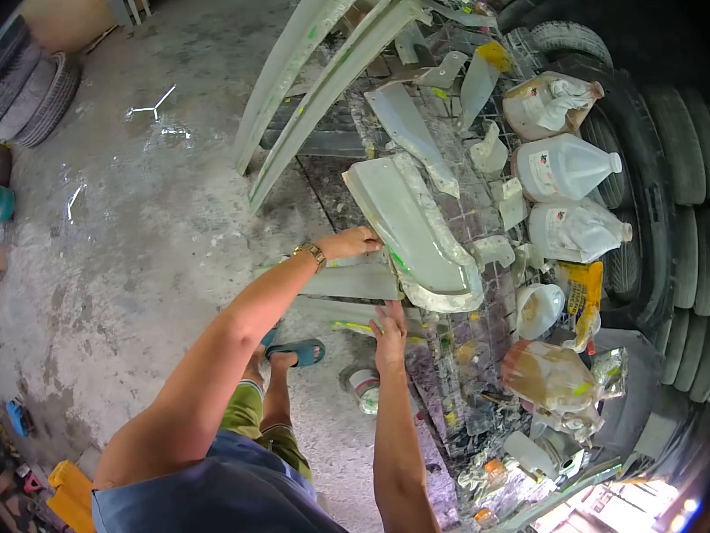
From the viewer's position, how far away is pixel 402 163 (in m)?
0.435

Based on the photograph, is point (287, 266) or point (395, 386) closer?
point (287, 266)

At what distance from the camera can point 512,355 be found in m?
0.583

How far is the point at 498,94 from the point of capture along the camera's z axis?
56.6 cm

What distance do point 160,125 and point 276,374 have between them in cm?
133.2

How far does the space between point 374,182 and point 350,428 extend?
136.7 centimetres

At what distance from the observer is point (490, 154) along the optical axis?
0.532 meters

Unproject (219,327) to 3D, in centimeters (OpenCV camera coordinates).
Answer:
(-15.6, 7.1, 28.1)

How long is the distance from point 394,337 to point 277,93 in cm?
64.0

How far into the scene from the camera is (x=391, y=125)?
475 millimetres

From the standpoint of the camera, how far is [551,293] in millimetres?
536

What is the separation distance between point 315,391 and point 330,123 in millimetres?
1238

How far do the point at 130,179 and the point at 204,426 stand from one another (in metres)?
1.367

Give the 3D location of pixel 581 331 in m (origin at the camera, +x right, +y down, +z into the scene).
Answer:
(0.596, 0.164, 0.511)

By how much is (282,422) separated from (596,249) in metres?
0.997

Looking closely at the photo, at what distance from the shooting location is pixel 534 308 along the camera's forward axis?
58.2cm

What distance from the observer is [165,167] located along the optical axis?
1003 millimetres

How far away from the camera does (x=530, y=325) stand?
57.4 cm

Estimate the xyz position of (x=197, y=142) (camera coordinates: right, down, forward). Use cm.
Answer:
(-74.4, -60.3, 104.7)

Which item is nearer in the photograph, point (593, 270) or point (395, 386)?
point (395, 386)

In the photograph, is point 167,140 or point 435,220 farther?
point 167,140

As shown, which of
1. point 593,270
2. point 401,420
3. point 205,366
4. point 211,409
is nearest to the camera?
point 211,409

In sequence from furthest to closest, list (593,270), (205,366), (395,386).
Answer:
(593,270), (395,386), (205,366)
